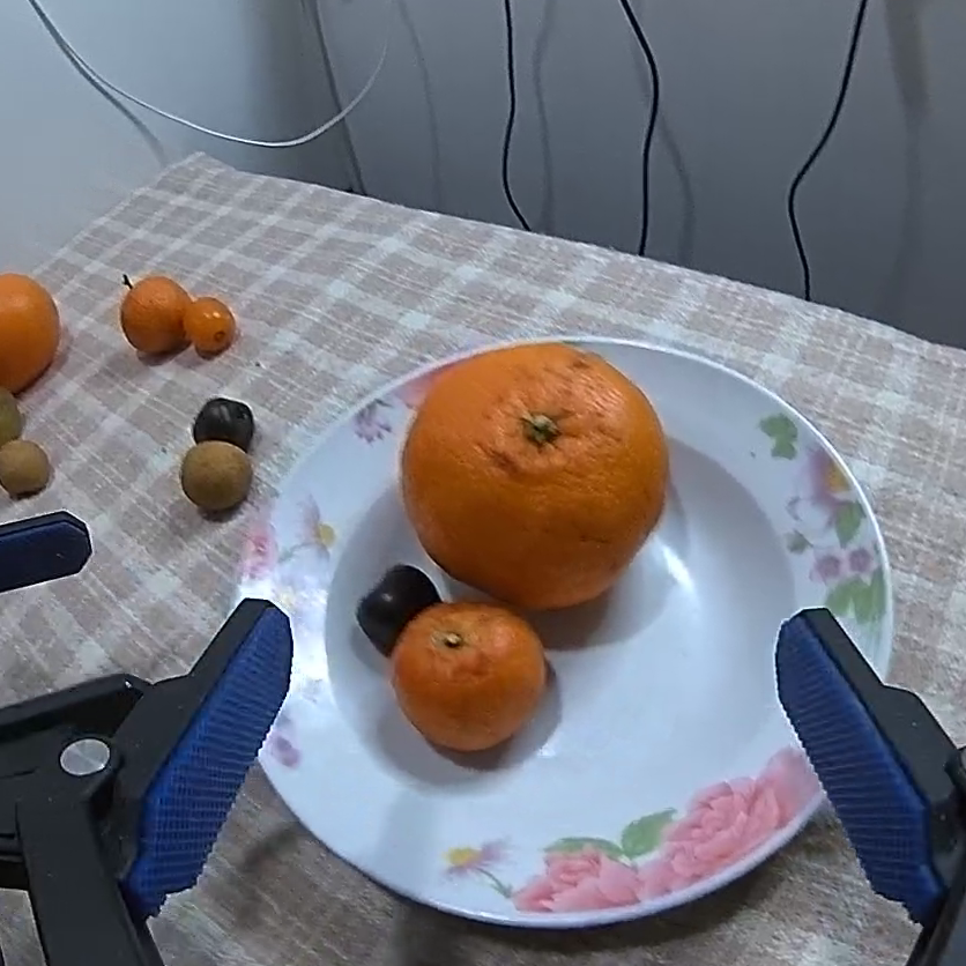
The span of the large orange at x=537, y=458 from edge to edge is 6.9cm.
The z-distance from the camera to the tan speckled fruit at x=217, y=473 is 23.6cm.
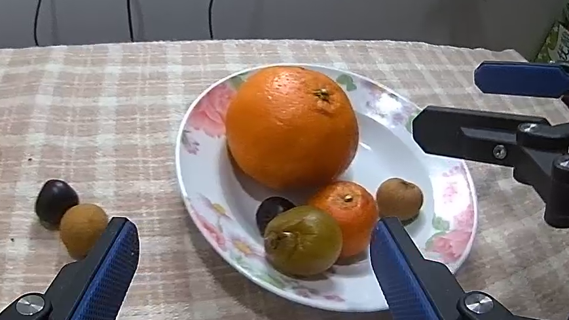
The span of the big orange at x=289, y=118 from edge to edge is 7.0cm.
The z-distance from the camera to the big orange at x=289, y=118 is 19.6cm.
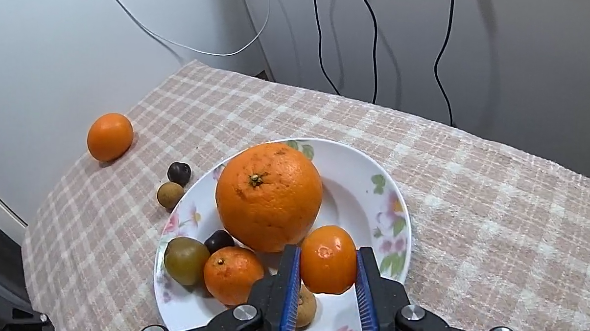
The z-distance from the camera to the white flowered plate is 20.0cm.
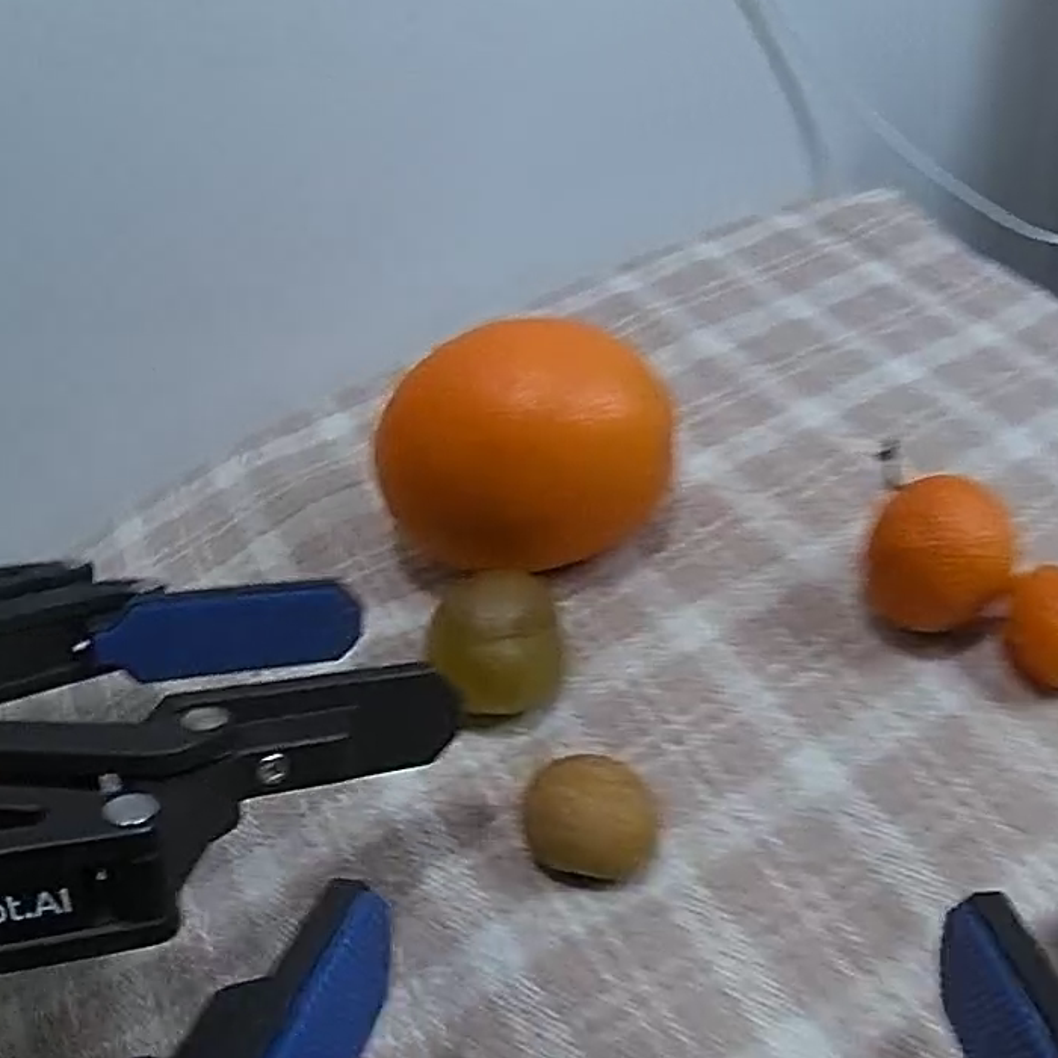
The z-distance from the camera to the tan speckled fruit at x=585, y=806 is 17.5cm.
